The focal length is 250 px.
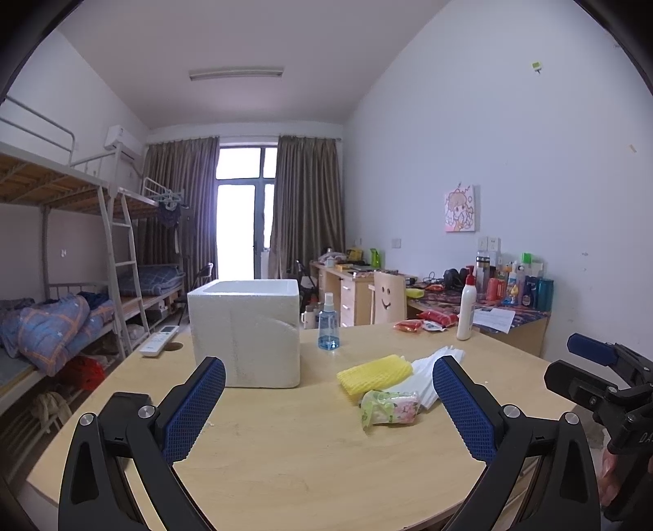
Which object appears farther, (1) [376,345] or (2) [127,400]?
(1) [376,345]

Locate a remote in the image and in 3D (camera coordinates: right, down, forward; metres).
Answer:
(158, 341), at (-0.398, 0.134, 0.481)

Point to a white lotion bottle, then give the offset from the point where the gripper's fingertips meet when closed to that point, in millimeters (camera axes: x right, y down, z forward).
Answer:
(467, 309), offset (361, 29, 450)

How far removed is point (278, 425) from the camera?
294 mm

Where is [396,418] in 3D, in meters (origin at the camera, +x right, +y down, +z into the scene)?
(0.088, 0.174, 0.286)

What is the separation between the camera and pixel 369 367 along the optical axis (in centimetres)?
39.9

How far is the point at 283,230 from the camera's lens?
3.663 meters

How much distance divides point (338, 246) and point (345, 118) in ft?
7.093

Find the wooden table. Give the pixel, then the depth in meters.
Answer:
(285, 441), 0.263 meters

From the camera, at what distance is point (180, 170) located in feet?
10.263

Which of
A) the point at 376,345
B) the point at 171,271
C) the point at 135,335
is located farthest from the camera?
the point at 171,271

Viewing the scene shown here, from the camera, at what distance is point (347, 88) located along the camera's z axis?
259.6cm

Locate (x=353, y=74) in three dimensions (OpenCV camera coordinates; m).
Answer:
(0.305, -2.573, 2.276)

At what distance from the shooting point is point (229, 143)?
3.347 metres

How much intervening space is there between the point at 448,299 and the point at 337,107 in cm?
343.4

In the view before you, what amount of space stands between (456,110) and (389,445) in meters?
1.932

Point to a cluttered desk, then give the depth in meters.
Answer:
(506, 315), 0.784 meters

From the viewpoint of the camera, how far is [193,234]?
331.9 cm

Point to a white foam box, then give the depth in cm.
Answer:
[244, 331], 36.2 cm

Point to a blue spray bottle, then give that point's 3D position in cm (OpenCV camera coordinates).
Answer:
[329, 323], at (0.1, 8.7, 56.0)

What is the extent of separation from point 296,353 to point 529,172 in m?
1.360

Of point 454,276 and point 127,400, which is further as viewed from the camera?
point 454,276

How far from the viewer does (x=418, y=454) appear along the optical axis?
235mm
